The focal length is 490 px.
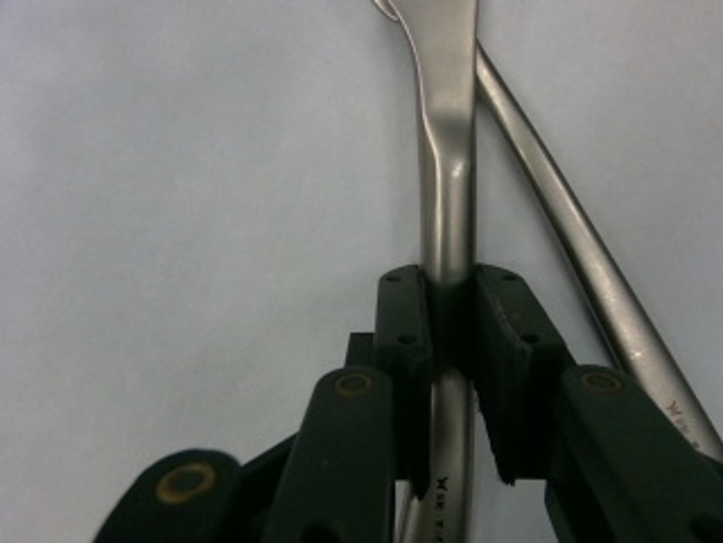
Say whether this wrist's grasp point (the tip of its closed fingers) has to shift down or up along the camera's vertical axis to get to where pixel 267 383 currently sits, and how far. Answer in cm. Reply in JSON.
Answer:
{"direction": "down", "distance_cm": 1.8}

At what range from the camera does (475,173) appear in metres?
0.096

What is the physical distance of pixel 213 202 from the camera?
110 millimetres

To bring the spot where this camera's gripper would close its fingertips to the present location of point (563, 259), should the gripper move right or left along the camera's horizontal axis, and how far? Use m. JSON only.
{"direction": "right", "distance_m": 0.024}

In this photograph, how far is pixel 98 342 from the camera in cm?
11.8

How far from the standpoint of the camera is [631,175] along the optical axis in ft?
0.326

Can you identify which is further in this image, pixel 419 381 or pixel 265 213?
pixel 265 213

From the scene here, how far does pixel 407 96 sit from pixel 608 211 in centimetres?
4.9

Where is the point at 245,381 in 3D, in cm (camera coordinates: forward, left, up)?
(11.6, 2.6, -2.5)

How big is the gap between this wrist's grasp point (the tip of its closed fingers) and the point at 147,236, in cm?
6.9

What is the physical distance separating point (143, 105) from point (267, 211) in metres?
0.034

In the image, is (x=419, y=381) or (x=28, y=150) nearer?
(x=419, y=381)

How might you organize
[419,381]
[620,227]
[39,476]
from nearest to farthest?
[419,381]
[620,227]
[39,476]

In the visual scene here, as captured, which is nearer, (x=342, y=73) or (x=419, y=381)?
(x=419, y=381)

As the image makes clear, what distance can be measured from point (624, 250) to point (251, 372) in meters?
0.088

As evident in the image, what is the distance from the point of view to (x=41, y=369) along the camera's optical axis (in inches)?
4.75

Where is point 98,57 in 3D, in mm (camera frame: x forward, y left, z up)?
(108, 55, 45)

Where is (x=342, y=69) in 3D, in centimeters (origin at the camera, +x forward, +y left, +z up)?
(10.3, 0.4, 4.2)

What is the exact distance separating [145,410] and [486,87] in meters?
0.105

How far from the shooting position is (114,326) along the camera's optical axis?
0.117 metres

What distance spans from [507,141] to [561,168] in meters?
0.014

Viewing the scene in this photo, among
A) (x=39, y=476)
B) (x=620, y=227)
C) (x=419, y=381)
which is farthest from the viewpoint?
(x=39, y=476)

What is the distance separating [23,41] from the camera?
0.358 ft

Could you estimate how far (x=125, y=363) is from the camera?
4.65 inches

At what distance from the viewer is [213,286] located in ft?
0.371

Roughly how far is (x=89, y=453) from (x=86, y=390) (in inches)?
0.63

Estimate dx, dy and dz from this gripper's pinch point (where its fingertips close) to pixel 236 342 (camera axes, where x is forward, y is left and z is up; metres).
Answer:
(0.003, 0.048, -0.009)
